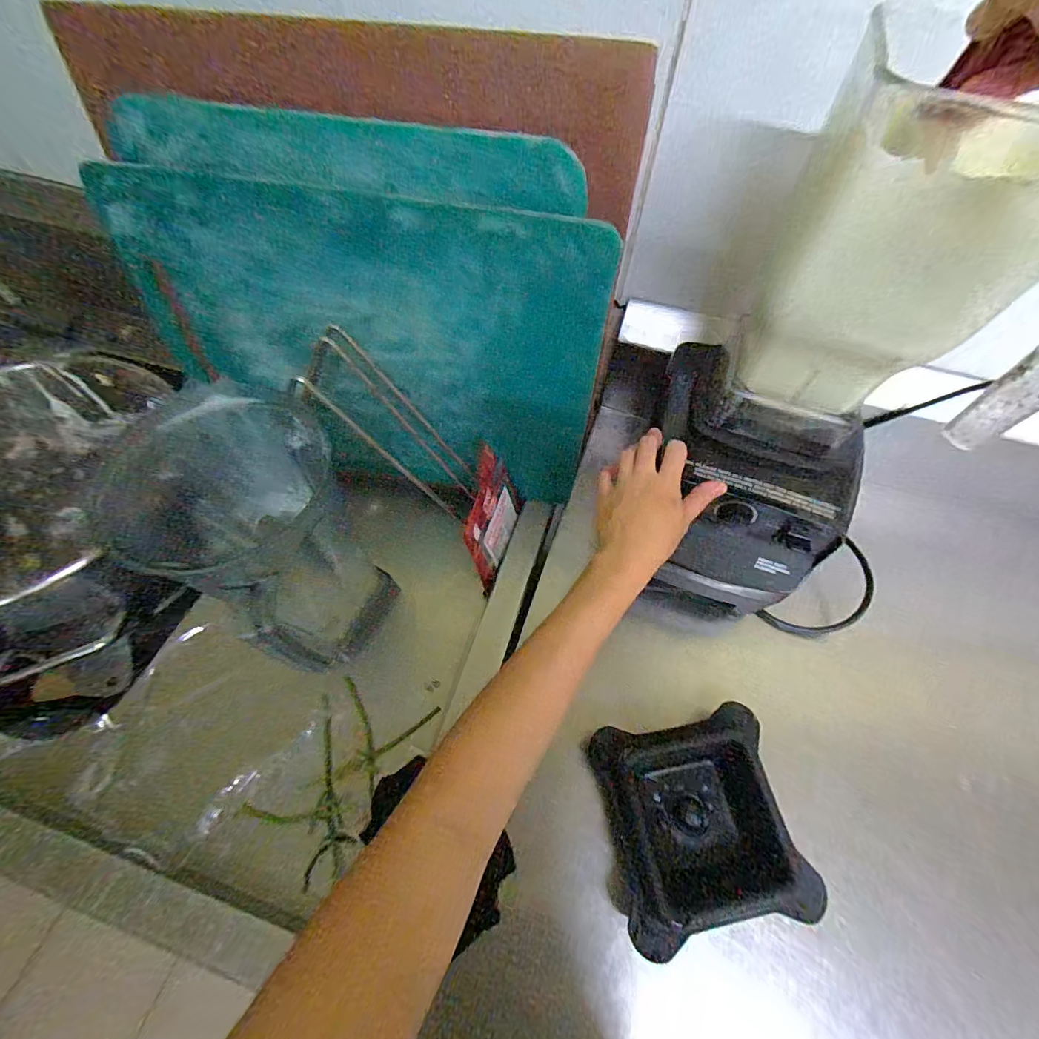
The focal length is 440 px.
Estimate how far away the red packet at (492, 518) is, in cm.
49.1
